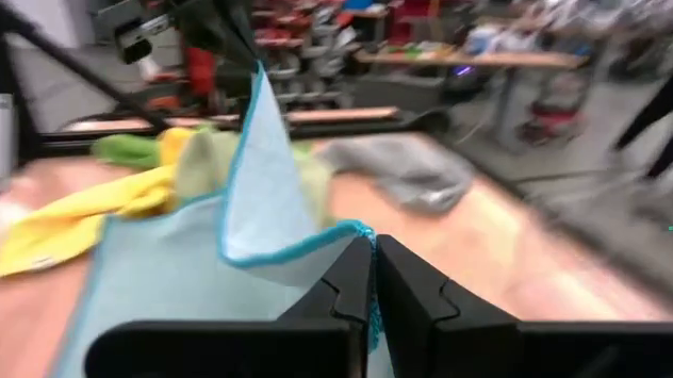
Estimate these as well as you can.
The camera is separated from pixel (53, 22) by 4.72 m.
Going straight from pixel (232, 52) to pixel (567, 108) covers 3.58 m.
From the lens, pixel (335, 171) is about 0.58 m away.
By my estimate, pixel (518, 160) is 2.77 m from the camera.
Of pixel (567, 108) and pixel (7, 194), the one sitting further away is pixel (567, 108).
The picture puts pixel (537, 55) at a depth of 2.72 m.
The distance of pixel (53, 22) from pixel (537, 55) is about 5.95 m.
